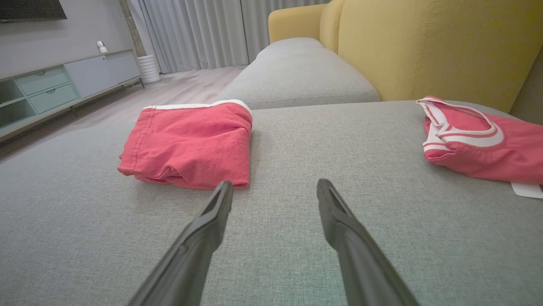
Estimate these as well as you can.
Which of these two is further from the camera: the surface at (257, 38), the surface at (313, 123)?
the surface at (257, 38)
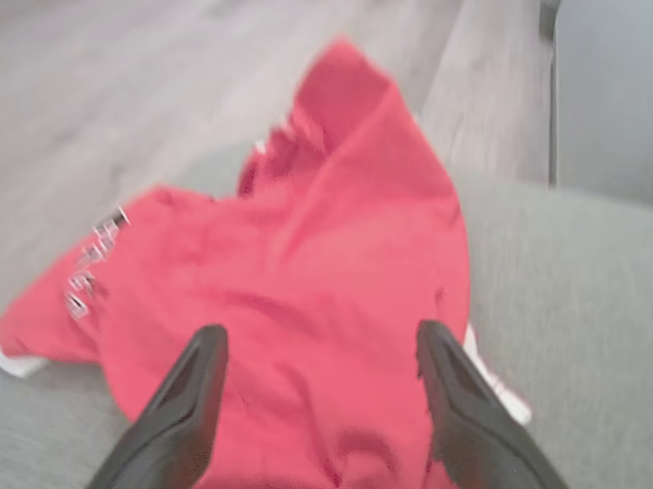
Which of these two is further from the camera: the surface at (618, 280), the surface at (36, 236)?
the surface at (36, 236)
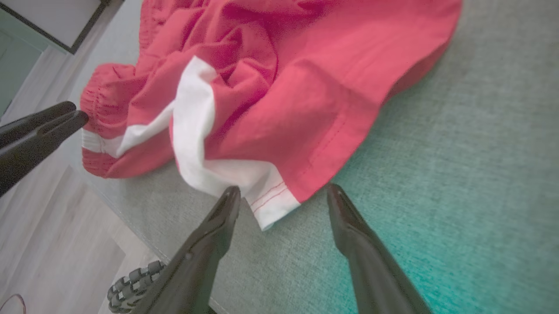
Which of these two is further from the camera: the surface at (395, 93), the surface at (175, 72)?
the surface at (175, 72)
